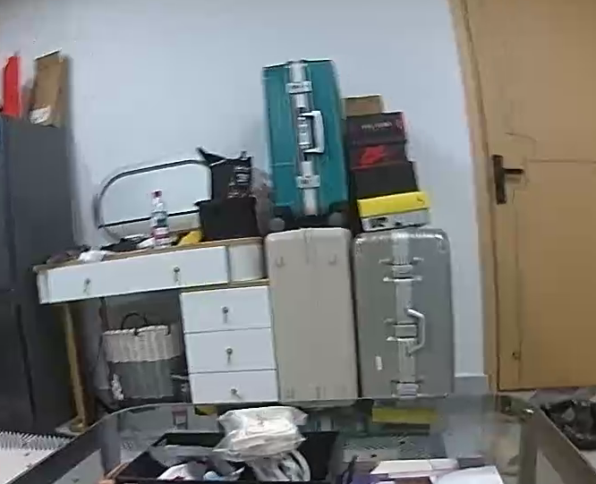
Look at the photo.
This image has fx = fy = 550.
depth offset the point at (x=383, y=182) relative to the point at (x=335, y=457) (m) ... 1.63
depth offset the point at (x=332, y=339) relative to the point at (x=485, y=452) (m) ... 1.38
the point at (x=182, y=343) depth estimate (m) ... 2.15
the point at (x=182, y=343) ↔ the point at (x=383, y=182) distance (m) ... 1.01
spatial distance the point at (x=460, y=367) to the point at (x=485, y=452) (m) ... 1.89
lens-to-point at (x=460, y=367) distance (m) ... 2.36
